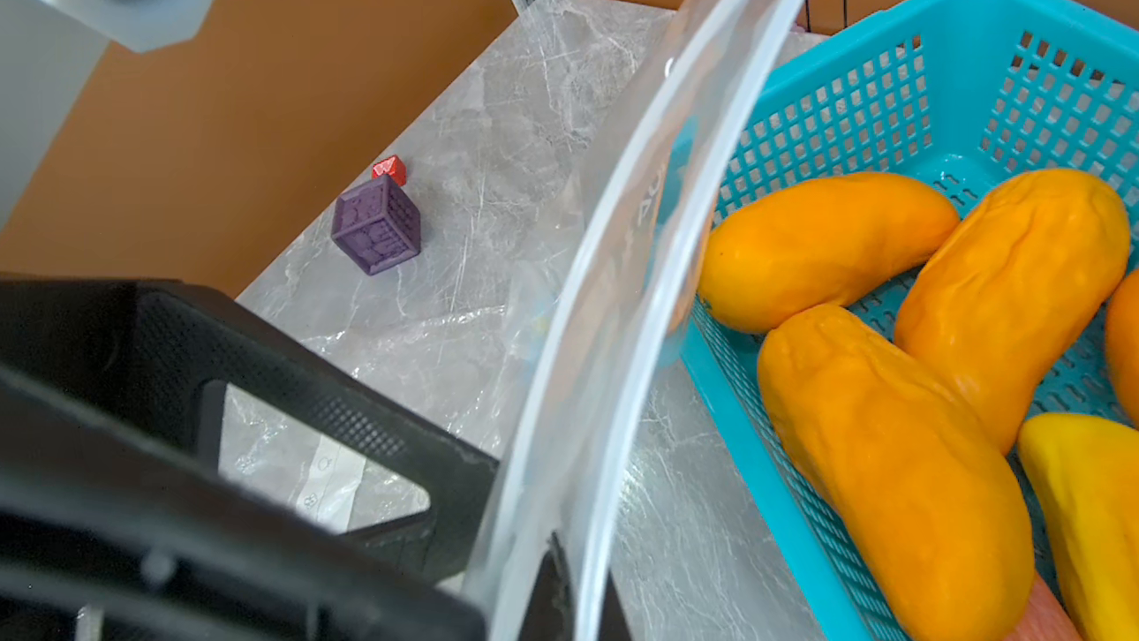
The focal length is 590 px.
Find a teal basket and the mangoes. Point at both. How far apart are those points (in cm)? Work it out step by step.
Teal basket: pixel (1122, 91), depth ≈ 29.1 cm
Mangoes: pixel (895, 467), depth ≈ 22.0 cm
Gap across the image ≈ 21.0 cm
Depth gap = 29.1 − 22.0 = 7.1 cm
Total distance = √(gap across the image² + depth gap²) = √(21.0² + 7.1²) = 22.2 cm
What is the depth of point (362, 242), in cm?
52.1
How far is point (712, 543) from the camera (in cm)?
32.2
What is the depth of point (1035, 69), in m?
0.333
